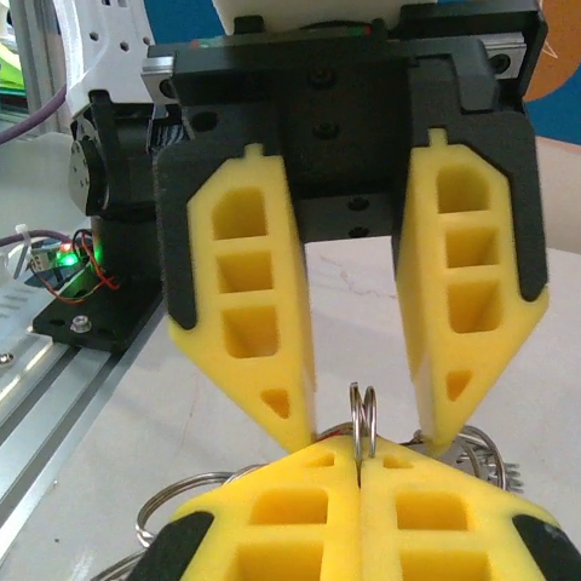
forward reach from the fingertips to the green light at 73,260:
28.8 centimetres.
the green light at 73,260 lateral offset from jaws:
Left 23.7 centimetres.
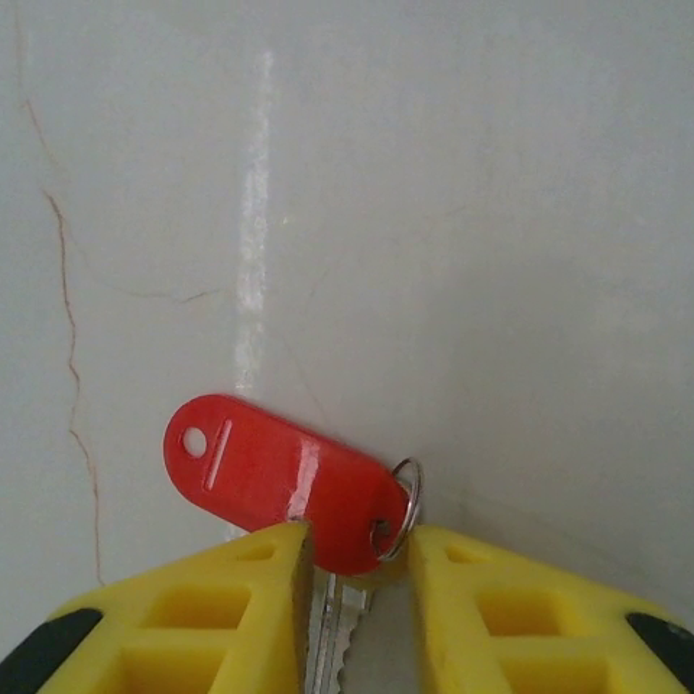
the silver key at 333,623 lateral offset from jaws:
Left 0.5 centimetres.
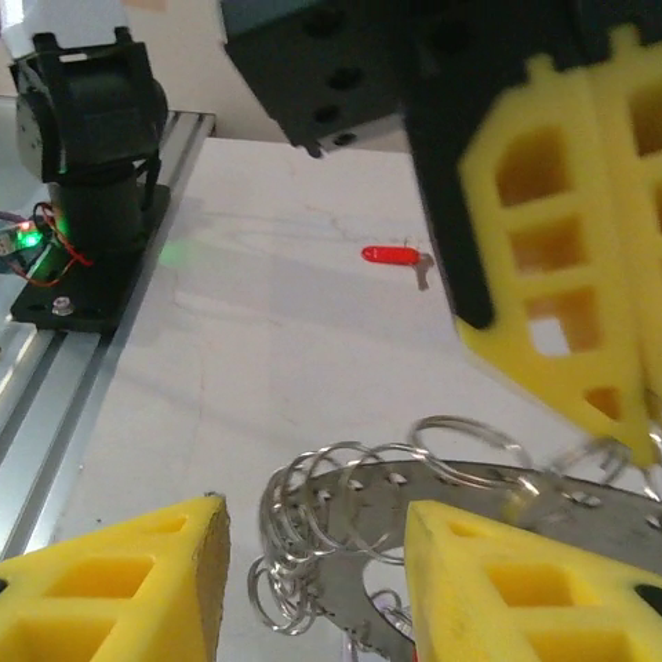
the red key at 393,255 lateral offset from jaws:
Right 6.4 centimetres.
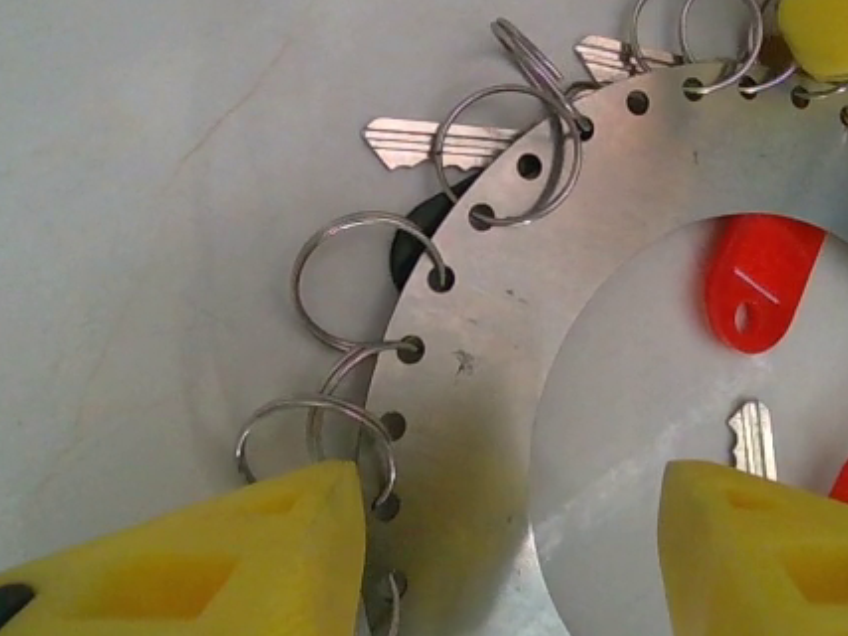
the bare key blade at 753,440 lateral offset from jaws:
Right 4.5 centimetres.
